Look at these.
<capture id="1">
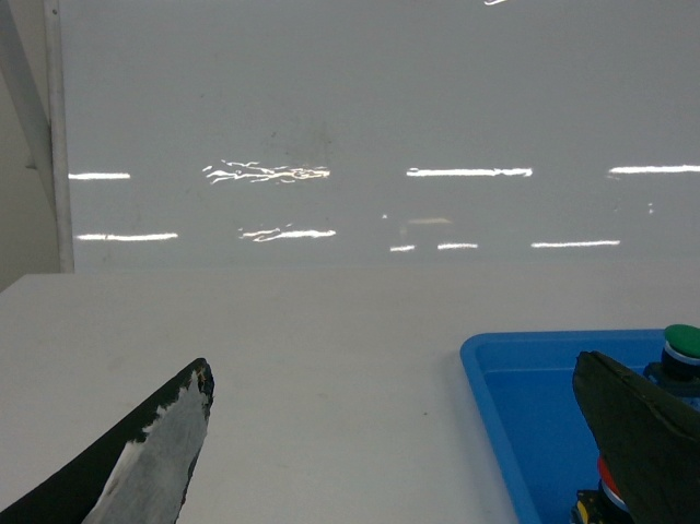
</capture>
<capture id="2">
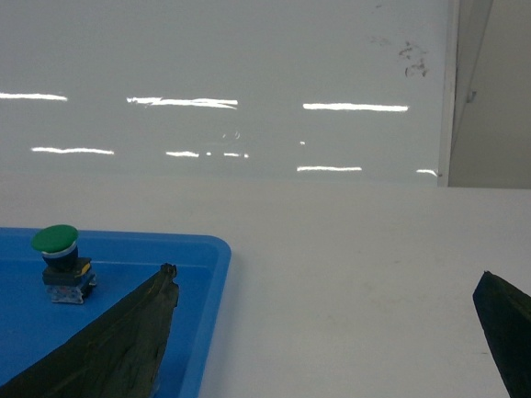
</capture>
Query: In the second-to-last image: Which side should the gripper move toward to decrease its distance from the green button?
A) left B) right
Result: B
